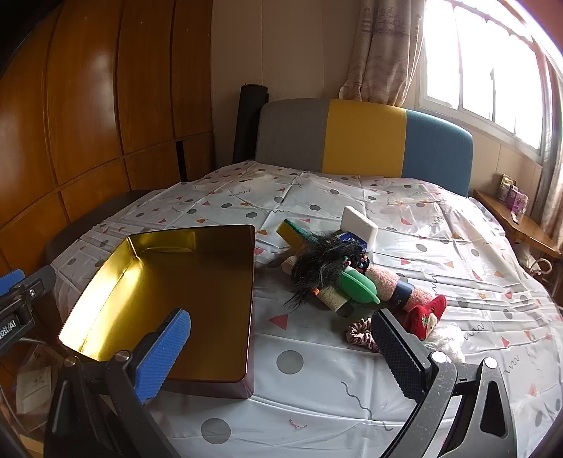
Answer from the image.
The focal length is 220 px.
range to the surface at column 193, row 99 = 111.2 cm
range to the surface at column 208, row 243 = 39.4 cm
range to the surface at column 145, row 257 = 38.9 cm
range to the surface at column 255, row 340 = 24.7 cm
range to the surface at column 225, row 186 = 69.6 cm
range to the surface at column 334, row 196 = 63.3 cm
